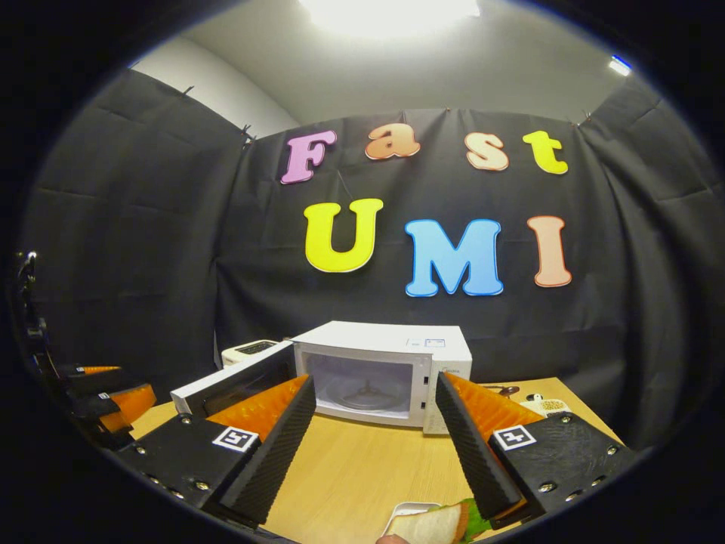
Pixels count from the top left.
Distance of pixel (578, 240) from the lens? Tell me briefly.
Seen from the camera, pixel (578, 240) lies at a depth of 26.1in.
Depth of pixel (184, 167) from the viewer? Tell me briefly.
The distance from the camera to pixel (184, 167) is 33.5in.
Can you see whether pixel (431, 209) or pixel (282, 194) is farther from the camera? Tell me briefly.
When pixel (431, 209) and pixel (282, 194) are compared by camera distance, the farther is pixel (282, 194).
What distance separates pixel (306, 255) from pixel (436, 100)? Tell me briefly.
Measured in 3D, the distance from pixel (306, 255) to pixel (436, 100) is 86.5in.
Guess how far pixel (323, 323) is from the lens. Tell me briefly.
In this image, the depth of pixel (323, 323) is roughly 36.1in.
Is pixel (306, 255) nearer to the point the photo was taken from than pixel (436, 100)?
Yes.
